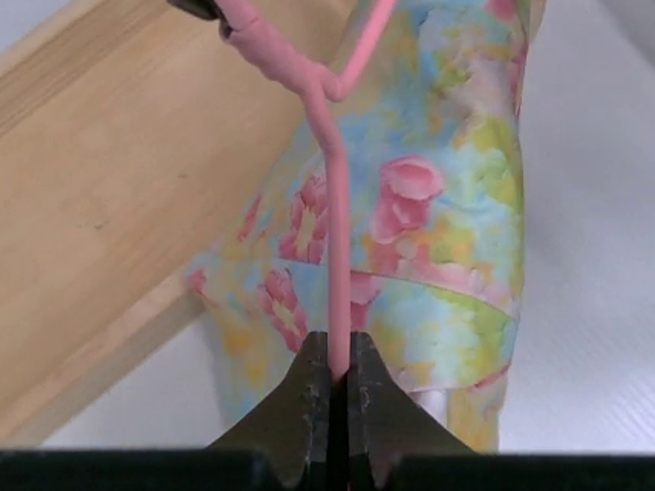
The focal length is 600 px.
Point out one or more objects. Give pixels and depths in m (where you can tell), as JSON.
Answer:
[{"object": "hanger", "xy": [338, 224]}, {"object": "white table", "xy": [649, 283], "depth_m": 0.396}, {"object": "skirt", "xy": [443, 191], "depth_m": 0.214}]

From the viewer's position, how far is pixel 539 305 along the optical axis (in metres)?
0.40

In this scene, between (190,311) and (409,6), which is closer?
(409,6)

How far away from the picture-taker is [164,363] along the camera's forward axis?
16.36 inches

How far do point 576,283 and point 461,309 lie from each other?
22.8 cm

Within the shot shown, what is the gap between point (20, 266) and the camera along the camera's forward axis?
1.477 feet

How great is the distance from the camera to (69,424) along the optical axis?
41.4 cm

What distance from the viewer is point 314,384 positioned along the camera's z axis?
104mm

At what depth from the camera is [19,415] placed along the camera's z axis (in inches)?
14.69

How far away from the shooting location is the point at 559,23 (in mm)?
457

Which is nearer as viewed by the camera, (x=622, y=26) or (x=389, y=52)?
(x=389, y=52)

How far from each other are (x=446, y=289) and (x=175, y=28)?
37.9 cm

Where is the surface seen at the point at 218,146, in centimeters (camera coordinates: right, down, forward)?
(-8.2, -7.5, 45.9)

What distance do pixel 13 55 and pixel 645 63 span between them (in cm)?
46.6

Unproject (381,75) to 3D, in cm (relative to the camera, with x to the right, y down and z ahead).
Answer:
(2.2, -6.7, 24.0)

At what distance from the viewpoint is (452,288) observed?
207 millimetres

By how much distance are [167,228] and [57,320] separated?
0.337ft

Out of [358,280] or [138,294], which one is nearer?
[358,280]
